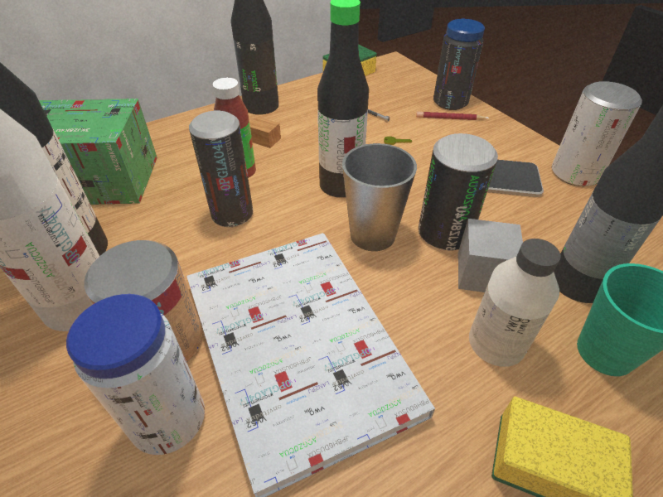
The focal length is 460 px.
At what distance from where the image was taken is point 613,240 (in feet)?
1.393

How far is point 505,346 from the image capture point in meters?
0.412

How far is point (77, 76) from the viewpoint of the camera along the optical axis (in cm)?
80.6

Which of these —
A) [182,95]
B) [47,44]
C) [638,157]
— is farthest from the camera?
[182,95]

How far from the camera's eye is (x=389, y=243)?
53.8 cm

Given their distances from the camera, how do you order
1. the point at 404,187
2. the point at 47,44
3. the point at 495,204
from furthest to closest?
the point at 47,44, the point at 495,204, the point at 404,187

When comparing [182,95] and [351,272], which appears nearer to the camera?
[351,272]

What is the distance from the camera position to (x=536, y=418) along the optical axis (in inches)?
14.22

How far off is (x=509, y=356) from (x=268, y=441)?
0.750 ft

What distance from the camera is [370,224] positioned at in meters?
0.502

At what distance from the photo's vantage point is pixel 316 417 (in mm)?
382

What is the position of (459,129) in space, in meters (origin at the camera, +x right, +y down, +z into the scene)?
(0.203, -0.188, 0.725)

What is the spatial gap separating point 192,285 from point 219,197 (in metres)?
0.110

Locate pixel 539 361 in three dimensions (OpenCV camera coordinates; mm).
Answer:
(199, 109, 440)

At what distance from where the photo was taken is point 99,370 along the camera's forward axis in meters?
0.279

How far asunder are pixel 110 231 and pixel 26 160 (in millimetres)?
223

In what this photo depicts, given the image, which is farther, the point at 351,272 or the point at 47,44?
the point at 47,44

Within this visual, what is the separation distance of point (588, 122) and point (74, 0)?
78.9 centimetres

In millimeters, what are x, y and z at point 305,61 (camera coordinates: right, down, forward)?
(-59, -423, 1038)

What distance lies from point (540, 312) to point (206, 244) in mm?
368

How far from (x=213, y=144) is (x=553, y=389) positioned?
16.05 inches

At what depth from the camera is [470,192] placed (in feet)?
1.555

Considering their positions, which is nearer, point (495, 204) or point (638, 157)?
point (638, 157)
